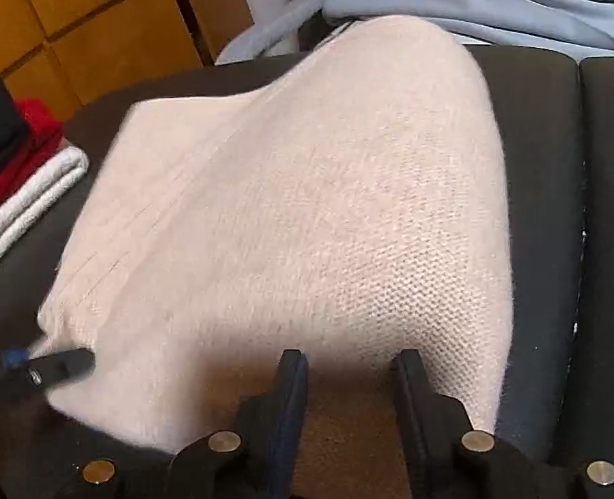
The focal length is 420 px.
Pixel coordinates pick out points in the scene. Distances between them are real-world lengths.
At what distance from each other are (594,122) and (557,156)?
57 millimetres

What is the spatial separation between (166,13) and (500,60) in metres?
1.059

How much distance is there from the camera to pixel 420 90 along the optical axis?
140 mm

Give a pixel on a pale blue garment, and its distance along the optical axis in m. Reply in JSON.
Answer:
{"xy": [531, 3], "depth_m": 0.544}

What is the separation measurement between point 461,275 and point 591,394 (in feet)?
0.308

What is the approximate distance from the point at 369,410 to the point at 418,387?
0.085ft

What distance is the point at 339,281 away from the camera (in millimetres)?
113

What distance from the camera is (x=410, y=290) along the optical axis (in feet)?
0.349

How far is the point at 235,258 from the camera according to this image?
133 mm

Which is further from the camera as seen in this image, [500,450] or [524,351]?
[524,351]

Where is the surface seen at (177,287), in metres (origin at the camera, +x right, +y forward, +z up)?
(-0.046, 0.145, -0.013)

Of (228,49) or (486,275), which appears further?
(228,49)

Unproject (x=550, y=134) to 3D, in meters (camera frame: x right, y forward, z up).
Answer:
(0.167, 0.250, 0.081)

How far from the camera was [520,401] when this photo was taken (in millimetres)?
146

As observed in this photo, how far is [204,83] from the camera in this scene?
0.531m

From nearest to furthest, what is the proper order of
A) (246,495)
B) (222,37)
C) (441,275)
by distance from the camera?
(246,495) < (441,275) < (222,37)

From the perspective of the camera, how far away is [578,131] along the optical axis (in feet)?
0.803

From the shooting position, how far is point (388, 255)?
11.2 centimetres
